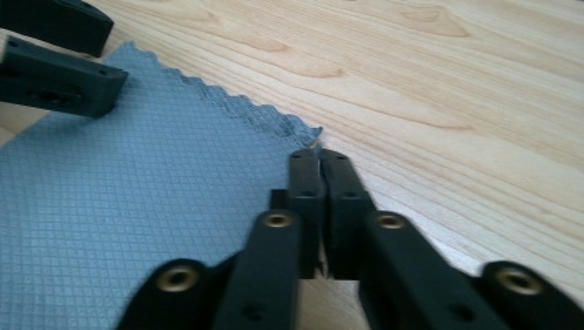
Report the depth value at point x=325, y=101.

14.2 cm

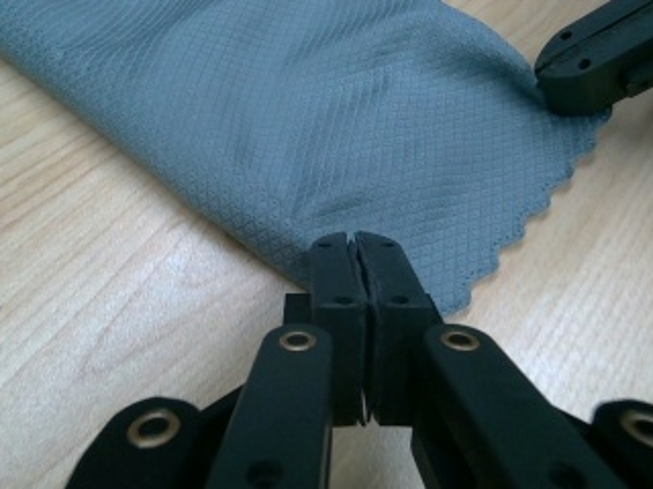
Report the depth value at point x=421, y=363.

7.1 cm

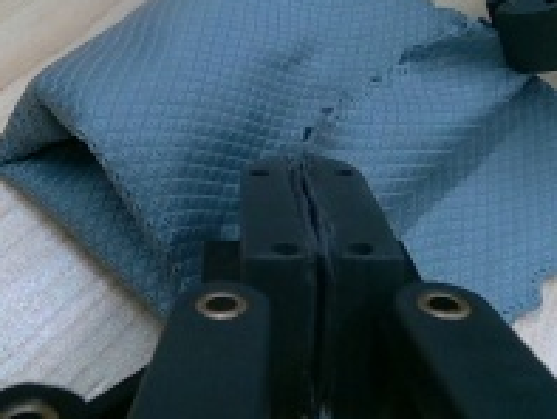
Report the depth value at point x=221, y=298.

7.4 cm

